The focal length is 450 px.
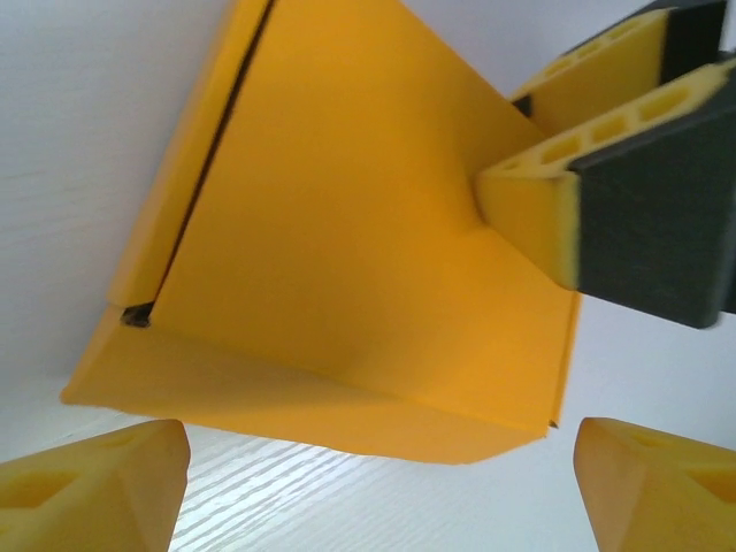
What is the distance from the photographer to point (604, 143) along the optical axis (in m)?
0.096

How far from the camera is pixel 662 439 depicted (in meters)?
0.077

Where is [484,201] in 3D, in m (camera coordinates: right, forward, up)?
(0.035, 0.131, 0.021)

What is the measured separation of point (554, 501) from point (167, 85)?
0.816 feet

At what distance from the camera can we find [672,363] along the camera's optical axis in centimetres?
31.1

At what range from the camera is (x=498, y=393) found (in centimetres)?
14.5

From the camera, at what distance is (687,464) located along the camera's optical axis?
0.069m

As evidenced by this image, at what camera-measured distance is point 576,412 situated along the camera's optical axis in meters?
0.242

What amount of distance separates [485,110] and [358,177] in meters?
0.051

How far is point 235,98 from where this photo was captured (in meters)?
0.100

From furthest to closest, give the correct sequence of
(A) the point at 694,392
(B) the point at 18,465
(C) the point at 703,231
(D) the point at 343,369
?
(A) the point at 694,392 > (D) the point at 343,369 > (C) the point at 703,231 > (B) the point at 18,465

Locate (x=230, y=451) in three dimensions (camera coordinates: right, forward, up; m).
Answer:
(-0.041, 0.136, -0.053)

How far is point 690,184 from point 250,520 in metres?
0.146

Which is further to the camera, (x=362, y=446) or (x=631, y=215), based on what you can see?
(x=362, y=446)

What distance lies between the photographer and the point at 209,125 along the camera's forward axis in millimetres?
100

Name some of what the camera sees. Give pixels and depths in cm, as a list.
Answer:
- paper box (345,230): 11.5 cm

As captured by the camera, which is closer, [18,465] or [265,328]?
[18,465]

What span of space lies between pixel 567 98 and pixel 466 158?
0.043 metres
